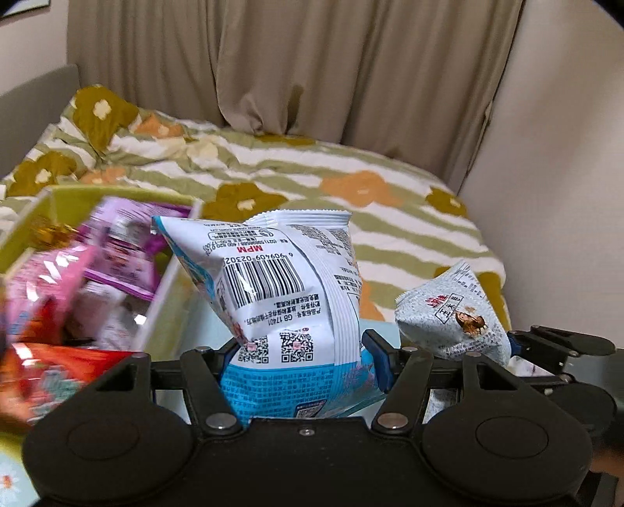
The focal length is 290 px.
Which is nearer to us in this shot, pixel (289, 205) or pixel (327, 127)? The nearer to the camera, of pixel (289, 205) and pixel (327, 127), is pixel (289, 205).
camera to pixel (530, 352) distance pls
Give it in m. Measured from the camera, pixel (530, 352) is 0.172 m away.
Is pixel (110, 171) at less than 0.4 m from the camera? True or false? false
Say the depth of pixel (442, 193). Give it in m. From the lens, pixel (442, 193) is about 1.061 m away.
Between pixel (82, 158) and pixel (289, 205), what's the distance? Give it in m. The vector from pixel (82, 158) to pixel (289, 205) has a length of 0.823 m.
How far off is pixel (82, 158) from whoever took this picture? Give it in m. The camera depth at pixel (82, 158) is 0.781 m.
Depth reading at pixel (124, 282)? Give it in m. Looking through the camera, pixel (124, 282) is about 0.246 m away.
